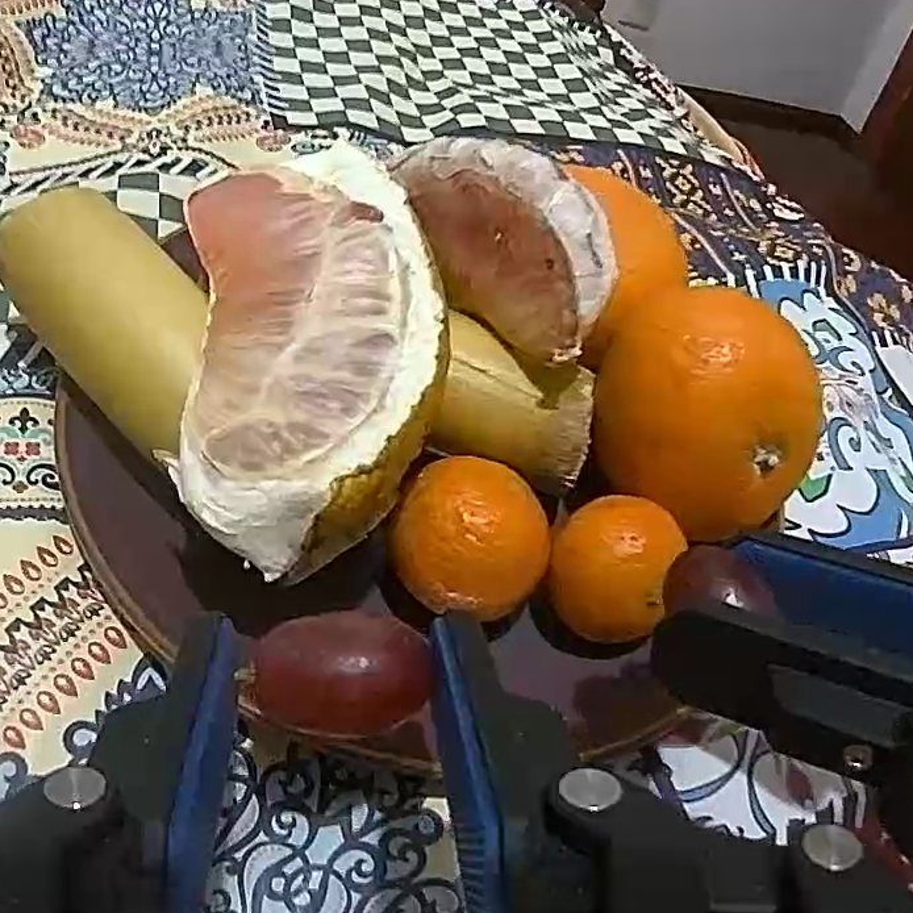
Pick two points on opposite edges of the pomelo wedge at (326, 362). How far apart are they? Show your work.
True size ≈ 4.9 cm
Edge pixels: (200, 357), (444, 368)
Size in pixels = √((444 − 200)² + (368 − 357)²) = 244 px
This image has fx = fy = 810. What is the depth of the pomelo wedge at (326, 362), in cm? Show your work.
Depth = focal length × true size ÷ size in pixels = 810 × 4.9 ÷ 244 = 16.3 cm
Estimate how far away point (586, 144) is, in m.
0.377
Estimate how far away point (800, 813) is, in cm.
15.0
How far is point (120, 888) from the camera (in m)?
0.067
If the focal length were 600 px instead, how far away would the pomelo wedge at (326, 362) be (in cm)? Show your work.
Depth = focal length × true size ÷ size in pixels = 600 × 4.9 ÷ 244 = 12.0 cm
